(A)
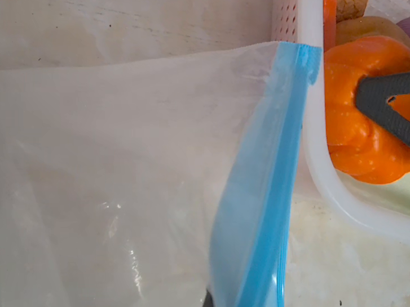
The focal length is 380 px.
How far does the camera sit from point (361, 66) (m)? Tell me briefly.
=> 0.205 m or so.
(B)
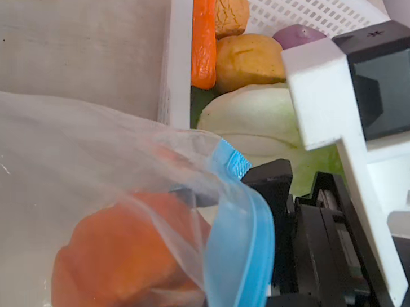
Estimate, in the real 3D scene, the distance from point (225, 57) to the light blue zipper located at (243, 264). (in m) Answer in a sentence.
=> I'd say 0.294 m.
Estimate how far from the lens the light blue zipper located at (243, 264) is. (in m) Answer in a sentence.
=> The depth is 0.084 m.
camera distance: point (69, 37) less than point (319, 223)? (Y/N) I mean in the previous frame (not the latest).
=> Y
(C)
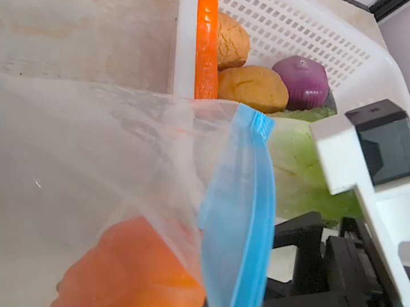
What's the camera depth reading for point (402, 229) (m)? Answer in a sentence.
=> It's roughly 0.199 m from the lens.
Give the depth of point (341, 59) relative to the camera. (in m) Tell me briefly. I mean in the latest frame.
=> Maybe 0.496 m.
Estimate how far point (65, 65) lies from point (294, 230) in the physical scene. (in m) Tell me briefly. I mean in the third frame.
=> About 0.238 m, straight-line.
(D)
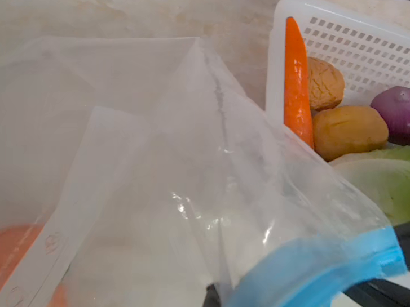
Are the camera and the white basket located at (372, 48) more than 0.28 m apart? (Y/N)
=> Y
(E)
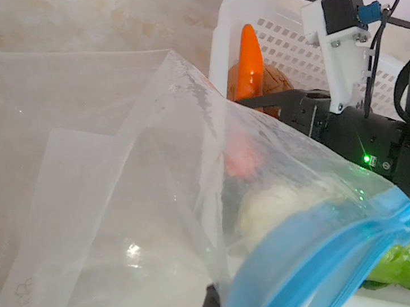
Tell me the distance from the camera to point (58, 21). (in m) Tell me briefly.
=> Looks like 0.384 m.
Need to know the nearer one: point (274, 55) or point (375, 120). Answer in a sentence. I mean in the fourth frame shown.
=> Point (274, 55) is nearer.
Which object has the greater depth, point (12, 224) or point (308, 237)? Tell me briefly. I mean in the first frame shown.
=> Farther: point (308, 237)
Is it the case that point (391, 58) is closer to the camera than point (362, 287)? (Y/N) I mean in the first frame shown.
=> Y
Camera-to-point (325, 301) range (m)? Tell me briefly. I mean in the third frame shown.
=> 0.189 m from the camera.
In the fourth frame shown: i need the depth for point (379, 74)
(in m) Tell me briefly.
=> Roughly 0.463 m.
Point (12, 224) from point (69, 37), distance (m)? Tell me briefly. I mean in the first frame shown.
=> Roughly 0.112 m in a straight line.
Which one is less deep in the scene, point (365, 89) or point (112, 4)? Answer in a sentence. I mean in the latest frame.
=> Pretty sure it's point (365, 89).
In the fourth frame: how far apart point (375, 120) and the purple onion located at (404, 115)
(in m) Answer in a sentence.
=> I'd say 0.047 m.
